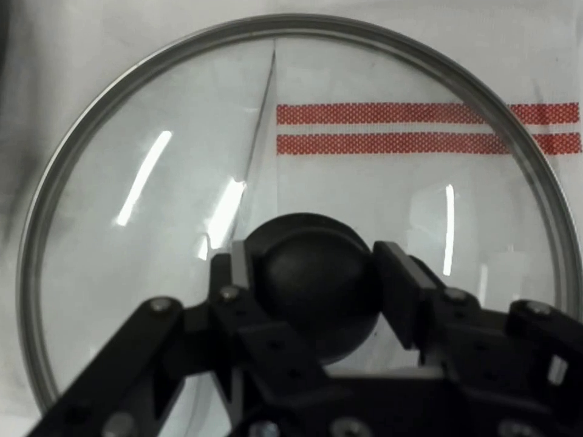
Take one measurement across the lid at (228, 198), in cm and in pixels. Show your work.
Real size ≈ 25.5 cm
Edge pixels: (24, 234), (565, 141)
Apparent size = √((565 - 24)² + (234 - 141)²) = 549 px
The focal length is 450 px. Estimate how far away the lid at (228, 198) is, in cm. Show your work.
Distance = focal length · real size / apparent size = 450 · 25.5 / 549 = 20.9 cm
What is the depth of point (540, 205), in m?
0.205
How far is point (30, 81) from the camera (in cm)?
21.8
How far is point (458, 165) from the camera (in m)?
0.211
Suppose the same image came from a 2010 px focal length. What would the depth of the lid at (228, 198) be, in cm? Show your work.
Distance = focal length · real size / apparent size = 2010 · 25.5 / 549 = 93.4 cm
